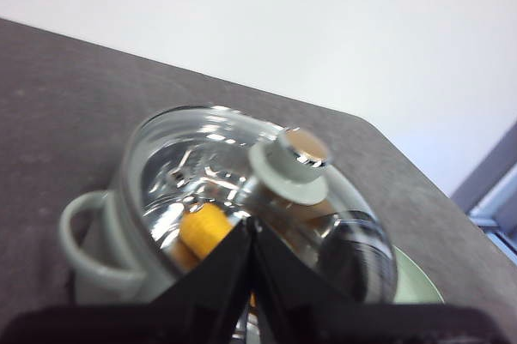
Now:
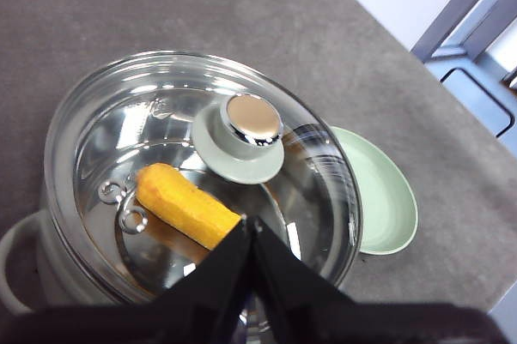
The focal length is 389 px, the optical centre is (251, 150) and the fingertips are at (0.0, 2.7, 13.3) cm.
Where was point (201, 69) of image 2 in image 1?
[255, 134]
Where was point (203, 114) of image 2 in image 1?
[261, 145]
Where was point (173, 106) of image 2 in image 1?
[226, 159]
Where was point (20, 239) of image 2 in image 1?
[86, 208]
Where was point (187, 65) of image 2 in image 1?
[246, 128]
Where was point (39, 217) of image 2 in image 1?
[108, 196]
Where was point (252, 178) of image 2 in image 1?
[297, 198]
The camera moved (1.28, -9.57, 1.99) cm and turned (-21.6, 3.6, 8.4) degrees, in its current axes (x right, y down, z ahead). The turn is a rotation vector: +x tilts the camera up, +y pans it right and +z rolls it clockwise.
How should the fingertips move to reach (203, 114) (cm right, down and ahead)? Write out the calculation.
In image 1: (261, 145)
Lens distortion: small
With the camera's turn undone = (261, 145) rotated by (21.6, -3.6, -8.4) degrees = (224, -9)
Shift in y = -9 − 114 = -123 px
Pixels from centre = -9 − 150 = -159 px
Depth = (focal length × move down − pixels from centre × move ahead) ÷ shift = (389 × (-9.57) − (-159) × 1.99) ÷ (-123) = (-3722.73 − (-316.41)) ÷ (-123) = -3406.32 ÷ (-123) = 27.7 cm
Right of the camera = (x − centre x) × depth ÷ focal length = (203 − 251) × 27.7 ÷ 389 = -3.4 cm
Down from the camera = (y − centre y) × depth ÷ focal length = (114 − 150) × 27.7 ÷ 389 = -2.6 cm
Offset = (right, down, depth) − fingertips = (-3.4, -2.6, 27.7) − (0.0, 2.7, 13.3) = (-3.4, -5.3, 14.4) cm
Would closing now pinch that exact spot? no
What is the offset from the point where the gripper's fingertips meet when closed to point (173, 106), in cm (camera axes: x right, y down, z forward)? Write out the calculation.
In image 1: (226, 159)
Lens distortion: small
With the camera's turn undone = (226, 159) rotated by (21.6, -3.6, -8.4) degrees = (189, 12)
Shift in y = 12 − 106 = -94 px
Pixels from centre = 12 − 150 = -138 px
Depth = (focal length × move down − pixels from centre × move ahead) ÷ shift = (389 × (-9.57) − (-138) × 1.99) ÷ (-94) = (-3722.73 − (-274.62)) ÷ (-94) = -3448.11 ÷ (-94) = 36.7 cm
Right of the camera = (x − centre x) × depth ÷ focal length = (173 − 251) × 36.7 ÷ 389 = -7.4 cm
Down from the camera = (y − centre y) × depth ÷ focal length = (106 − 150) × 36.7 ÷ 389 = -4.2 cm
Offset = (right, down, depth) − fingertips = (-7.4, -4.2, 36.7) − (0.0, 2.7, 13.3) = (-7.4, -6.9, 23.4) cm
Would closing now pinch that exact spot? no
